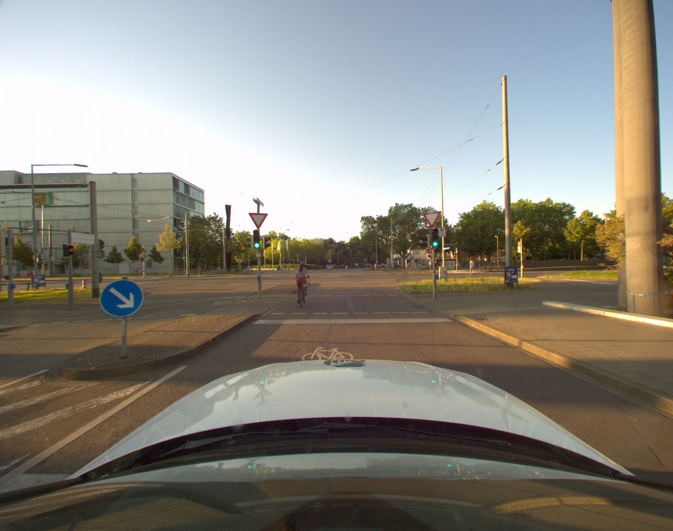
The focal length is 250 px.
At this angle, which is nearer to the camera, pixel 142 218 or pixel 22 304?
pixel 22 304

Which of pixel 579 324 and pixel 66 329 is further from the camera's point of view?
pixel 66 329

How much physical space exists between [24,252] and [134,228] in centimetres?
2271

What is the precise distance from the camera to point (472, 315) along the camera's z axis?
7046 millimetres

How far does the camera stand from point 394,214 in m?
59.3

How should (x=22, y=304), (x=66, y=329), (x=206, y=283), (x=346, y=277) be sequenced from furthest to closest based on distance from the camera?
(x=346, y=277) → (x=206, y=283) → (x=22, y=304) → (x=66, y=329)

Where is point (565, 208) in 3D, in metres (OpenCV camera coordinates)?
(51.31, -12.63, 57.65)

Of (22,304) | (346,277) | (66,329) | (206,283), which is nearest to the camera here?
(66,329)

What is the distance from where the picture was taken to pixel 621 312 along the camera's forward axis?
6.27m

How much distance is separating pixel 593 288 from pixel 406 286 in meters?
9.15

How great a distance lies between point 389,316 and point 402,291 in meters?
6.93

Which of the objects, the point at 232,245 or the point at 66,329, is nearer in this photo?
the point at 66,329

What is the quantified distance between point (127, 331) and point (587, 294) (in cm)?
1636

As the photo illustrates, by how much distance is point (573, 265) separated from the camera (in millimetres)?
32928

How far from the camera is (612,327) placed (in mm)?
5297

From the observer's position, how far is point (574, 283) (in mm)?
15213

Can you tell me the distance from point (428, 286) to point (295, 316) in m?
9.27

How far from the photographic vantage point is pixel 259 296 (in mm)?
12860

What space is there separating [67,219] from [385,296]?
91716 mm

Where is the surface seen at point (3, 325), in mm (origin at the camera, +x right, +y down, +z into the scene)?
(-11064, 2000, 8259)

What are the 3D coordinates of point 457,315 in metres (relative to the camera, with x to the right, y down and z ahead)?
(3.36, 1.48, 7.28)

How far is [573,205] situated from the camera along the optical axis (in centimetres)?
5809

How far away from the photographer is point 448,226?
181 ft
